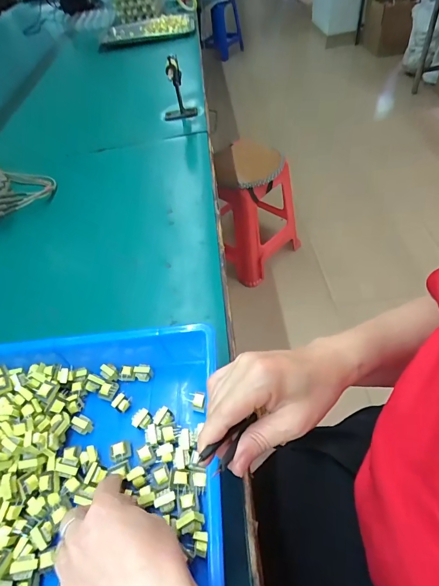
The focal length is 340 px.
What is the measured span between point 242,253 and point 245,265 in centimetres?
5.7

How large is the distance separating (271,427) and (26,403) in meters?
0.272

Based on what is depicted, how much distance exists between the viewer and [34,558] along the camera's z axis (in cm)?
29.4

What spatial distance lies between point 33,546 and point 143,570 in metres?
0.158

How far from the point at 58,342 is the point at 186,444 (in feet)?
0.604

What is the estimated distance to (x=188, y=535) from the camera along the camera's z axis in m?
0.294

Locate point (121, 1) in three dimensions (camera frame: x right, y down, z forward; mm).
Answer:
(-401, -1185, 1404)

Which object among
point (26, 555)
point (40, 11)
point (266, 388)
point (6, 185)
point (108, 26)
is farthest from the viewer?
point (40, 11)

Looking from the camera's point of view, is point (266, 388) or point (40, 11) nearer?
point (266, 388)

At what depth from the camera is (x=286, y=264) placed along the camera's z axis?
146.7 centimetres

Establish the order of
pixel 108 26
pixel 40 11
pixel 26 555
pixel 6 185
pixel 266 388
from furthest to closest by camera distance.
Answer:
pixel 40 11, pixel 108 26, pixel 6 185, pixel 26 555, pixel 266 388

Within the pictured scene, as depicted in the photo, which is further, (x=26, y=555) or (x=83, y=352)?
(x=83, y=352)

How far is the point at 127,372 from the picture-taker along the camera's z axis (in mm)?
403

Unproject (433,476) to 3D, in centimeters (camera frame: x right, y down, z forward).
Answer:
(12.2, 10.4, 19.6)

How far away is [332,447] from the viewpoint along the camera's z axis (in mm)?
411

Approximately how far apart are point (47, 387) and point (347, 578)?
41.5 cm

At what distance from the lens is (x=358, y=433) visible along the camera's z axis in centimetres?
43.0

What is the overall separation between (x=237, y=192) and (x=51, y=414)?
3.093ft

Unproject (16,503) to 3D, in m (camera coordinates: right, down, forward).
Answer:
(-0.187, 0.194, 0.318)

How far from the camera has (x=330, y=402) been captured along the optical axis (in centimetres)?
25.8

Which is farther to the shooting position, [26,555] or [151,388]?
[151,388]

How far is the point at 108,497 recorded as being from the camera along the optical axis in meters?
0.251

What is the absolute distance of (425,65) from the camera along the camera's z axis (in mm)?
2219
